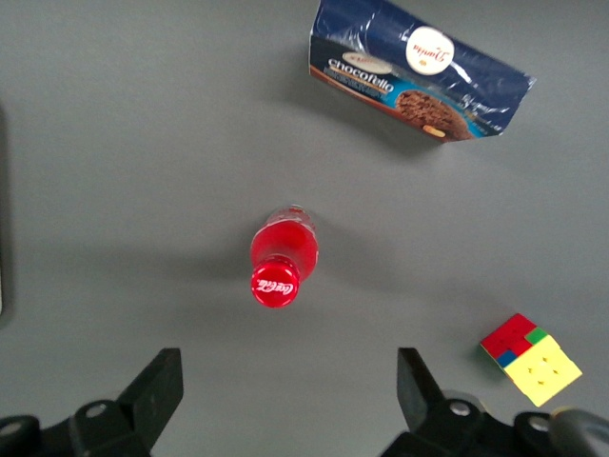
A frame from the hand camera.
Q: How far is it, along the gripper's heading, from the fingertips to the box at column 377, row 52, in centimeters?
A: 11.6 cm
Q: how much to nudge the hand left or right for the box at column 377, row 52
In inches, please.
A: Right by 2.2 in
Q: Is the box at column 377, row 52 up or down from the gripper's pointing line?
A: Up
